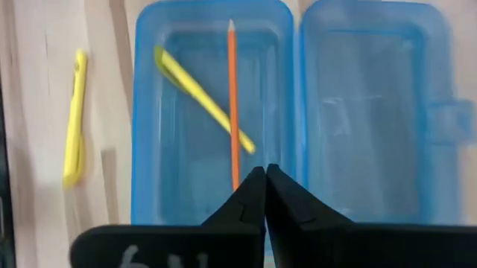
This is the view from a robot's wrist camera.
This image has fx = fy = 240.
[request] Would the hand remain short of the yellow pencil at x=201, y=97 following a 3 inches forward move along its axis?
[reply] Yes
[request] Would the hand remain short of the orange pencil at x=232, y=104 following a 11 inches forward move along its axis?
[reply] No
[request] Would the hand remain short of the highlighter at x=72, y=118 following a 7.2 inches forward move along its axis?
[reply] No
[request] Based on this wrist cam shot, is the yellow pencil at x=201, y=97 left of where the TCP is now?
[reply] Yes
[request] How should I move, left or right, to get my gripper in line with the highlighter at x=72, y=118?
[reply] Left
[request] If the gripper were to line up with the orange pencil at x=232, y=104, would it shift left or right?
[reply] Left
